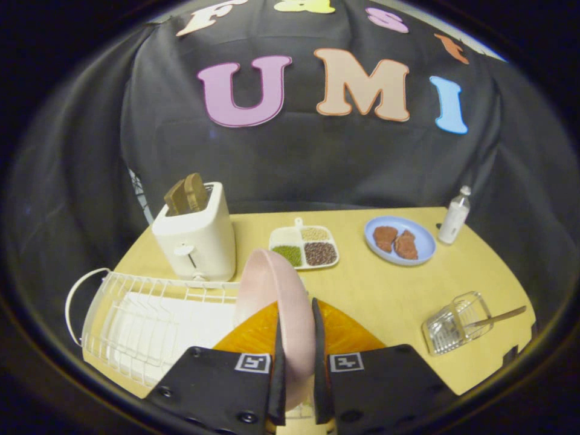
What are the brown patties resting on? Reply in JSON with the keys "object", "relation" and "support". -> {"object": "brown patties", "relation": "on", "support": "blue plate"}
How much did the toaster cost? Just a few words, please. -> Can't tell from the photo.
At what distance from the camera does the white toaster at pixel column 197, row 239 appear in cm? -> Roughly 29.1 cm
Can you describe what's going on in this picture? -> A gripper with orange and black fingers is holding a pink dish above a light wooden table set with kitchen items and food. A toaster, a white dish rack, a divided tray, a plate of food and a bottle are laid out on the table. Behind it hangs a dark cloth decorated with large colorful letters.
